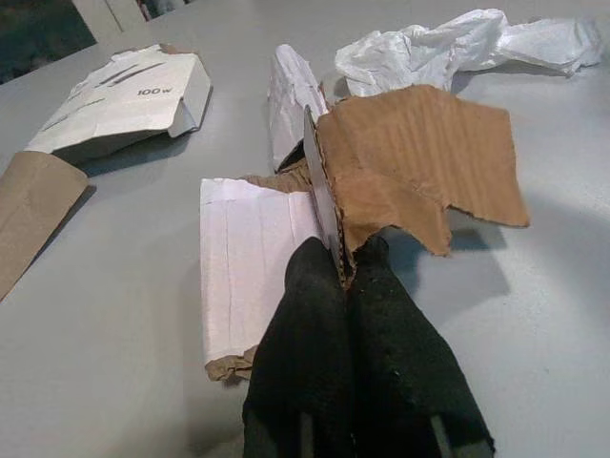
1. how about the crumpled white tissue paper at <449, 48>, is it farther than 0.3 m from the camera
Nope
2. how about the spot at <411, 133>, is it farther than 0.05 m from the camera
Yep
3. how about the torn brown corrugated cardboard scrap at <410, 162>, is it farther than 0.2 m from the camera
Nope
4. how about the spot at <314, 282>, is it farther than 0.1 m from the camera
Nope
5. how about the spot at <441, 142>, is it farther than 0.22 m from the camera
Nope
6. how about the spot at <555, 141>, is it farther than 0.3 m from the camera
Nope
